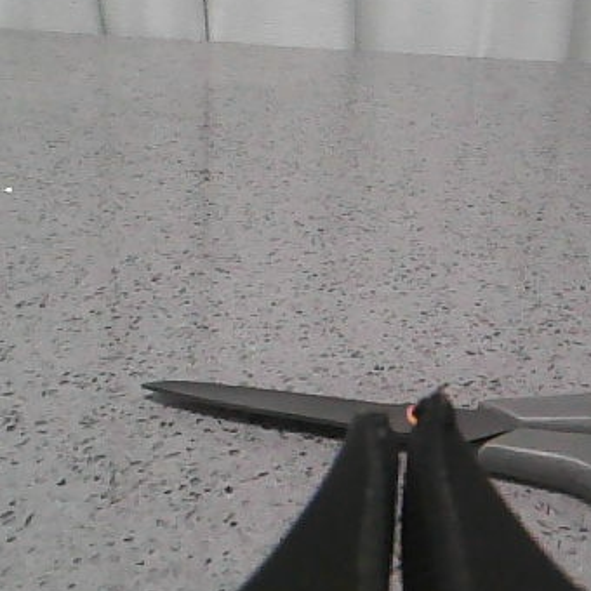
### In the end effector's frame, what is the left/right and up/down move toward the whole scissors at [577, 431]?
Right: 0.050 m, down: 0.064 m.

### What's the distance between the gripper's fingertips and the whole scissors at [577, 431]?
0.134 m.

